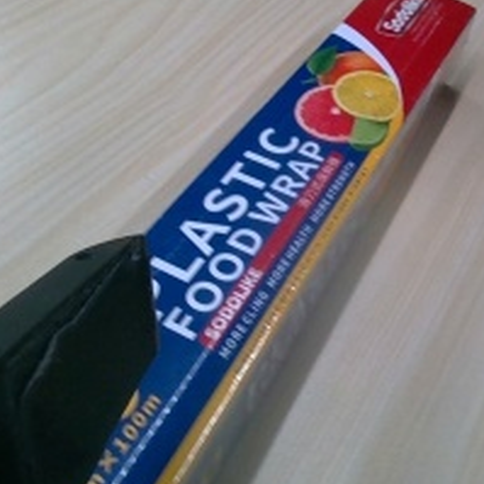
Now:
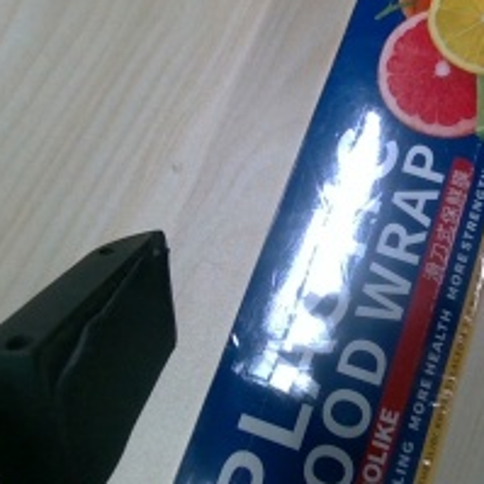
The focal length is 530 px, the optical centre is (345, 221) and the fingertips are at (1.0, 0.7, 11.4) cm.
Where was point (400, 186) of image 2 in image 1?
[294, 158]
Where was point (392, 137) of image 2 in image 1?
[296, 136]
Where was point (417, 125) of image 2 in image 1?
[313, 133]
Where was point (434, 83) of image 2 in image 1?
[329, 116]
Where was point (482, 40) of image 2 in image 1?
[363, 102]
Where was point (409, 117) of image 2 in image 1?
[309, 129]
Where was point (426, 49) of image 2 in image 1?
[328, 101]
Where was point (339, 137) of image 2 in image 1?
[263, 130]
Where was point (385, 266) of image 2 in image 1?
[274, 195]
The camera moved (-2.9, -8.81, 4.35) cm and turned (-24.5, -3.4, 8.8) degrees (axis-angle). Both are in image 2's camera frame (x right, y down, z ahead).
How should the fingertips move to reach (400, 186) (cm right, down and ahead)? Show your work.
In image 1: (294, 158)
Lens distortion: small
With the camera's turn undone = (294, 158) rotated by (24.5, 3.4, -8.8) degrees = (291, -91)
Shift in y = -91 - 186 = -277 px
Pixels from centre = -91 - 221 = -312 px
Depth = (focal length · move down - pixels from centre · move ahead) / shift = (530 · (-8.81) - (-312) · 4.35) / (-277) = (-4669.3 - (-1357.2)) / (-277) = -3312.1 / (-277) = 12.0 cm
Right of the camera = (x - centre x) · depth / focal length = (400 - 345) · 12.0 / 530 = 1.2 cm
Down from the camera = (y - centre y) · depth / focal length = (186 - 221) · 12.0 / 530 = -0.8 cm
From the fingertips = (right, down, depth) - fingertips = (1.2, -0.8, 12.0) - (1.0, 0.7, 11.4) = (0.2, -1.5, 0.6) cm
Between the fingers? maybe
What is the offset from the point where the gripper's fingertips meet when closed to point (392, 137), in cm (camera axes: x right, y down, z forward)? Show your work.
In image 1: (296, 136)
Lens distortion: small
With the camera's turn undone = (296, 136) rotated by (24.5, 3.4, -8.8) degrees = (288, -121)
Shift in y = -121 - 137 = -258 px
Pixels from centre = -121 - 221 = -342 px
Depth = (focal length · move down - pixels from centre · move ahead) / shift = (530 · (-8.81) - (-342) · 4.35) / (-258) = (-4669.3 - (-1487.7)) / (-258) = -3181.6 / (-258) = 12.3 cm
Right of the camera = (x - centre x) · depth / focal length = (392 - 345) · 12.3 / 530 = 1.1 cm
Down from the camera = (y - centre y) · depth / focal length = (137 - 221) · 12.3 / 530 = -1.9 cm
From the fingertips = (right, down, depth) - fingertips = (1.1, -1.9, 12.3) - (1.0, 0.7, 11.4) = (0.1, -2.6, 0.9) cm
Between the fingers? no
